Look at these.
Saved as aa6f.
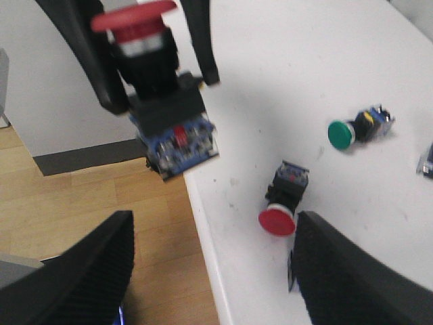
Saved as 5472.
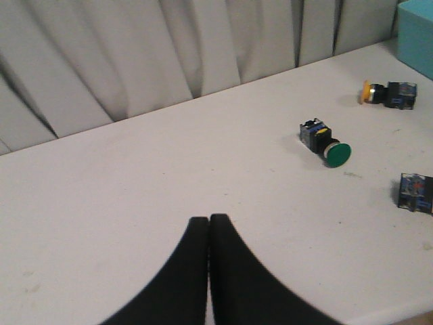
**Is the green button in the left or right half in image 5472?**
right

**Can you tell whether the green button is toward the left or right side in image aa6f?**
right

